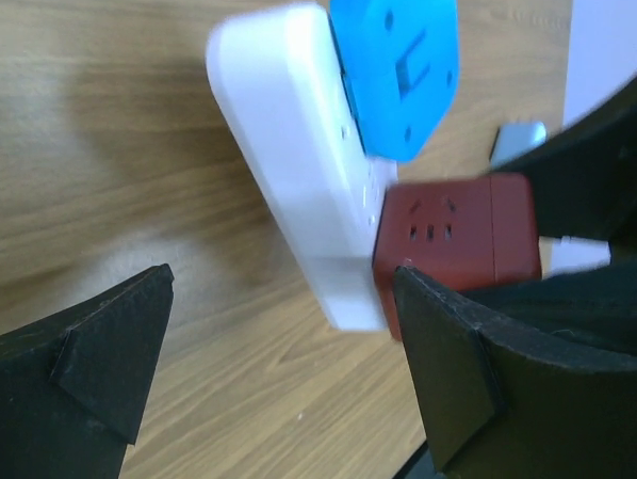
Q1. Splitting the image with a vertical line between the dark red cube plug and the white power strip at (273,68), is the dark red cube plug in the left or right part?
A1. Right.

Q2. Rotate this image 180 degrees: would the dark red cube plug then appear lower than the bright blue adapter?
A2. No.

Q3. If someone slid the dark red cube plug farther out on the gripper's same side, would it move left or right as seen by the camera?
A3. Right.

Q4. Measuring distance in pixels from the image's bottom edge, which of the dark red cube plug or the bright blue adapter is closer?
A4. The dark red cube plug.

